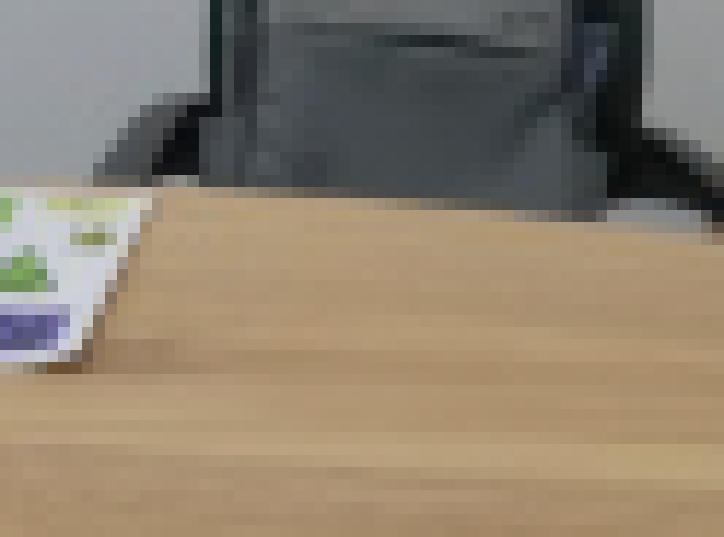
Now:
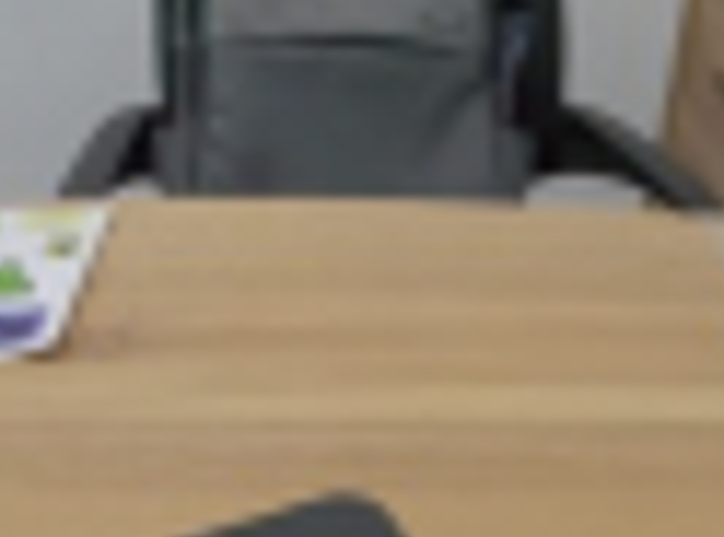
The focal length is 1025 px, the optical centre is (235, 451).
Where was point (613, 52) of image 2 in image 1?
[688, 73]
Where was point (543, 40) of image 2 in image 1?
[624, 54]
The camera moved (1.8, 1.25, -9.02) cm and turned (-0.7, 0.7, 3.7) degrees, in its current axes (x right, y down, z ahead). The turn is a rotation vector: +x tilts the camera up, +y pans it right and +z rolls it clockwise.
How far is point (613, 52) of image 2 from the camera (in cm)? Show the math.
In image 1: (688, 73)
Lens distortion: too large to triangulate
Depth ≈ 159.5 cm
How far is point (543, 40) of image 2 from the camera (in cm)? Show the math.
In image 1: (624, 54)
Lens distortion: too large to triangulate
Depth ≈ 96.9 cm
